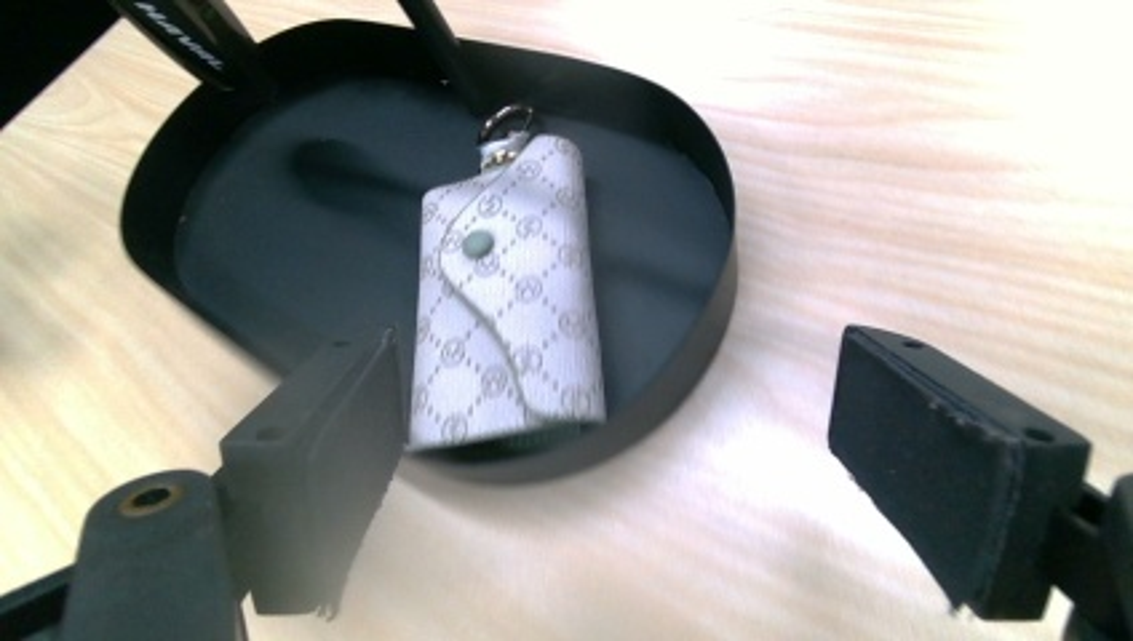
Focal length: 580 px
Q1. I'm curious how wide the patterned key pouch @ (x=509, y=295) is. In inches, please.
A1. From the image, the width of the patterned key pouch @ (x=509, y=295) is estimated at 2.3 in.

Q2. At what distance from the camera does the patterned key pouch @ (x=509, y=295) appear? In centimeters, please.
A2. The estimated depth of the patterned key pouch @ (x=509, y=295) from the camera is 18.1 cm.

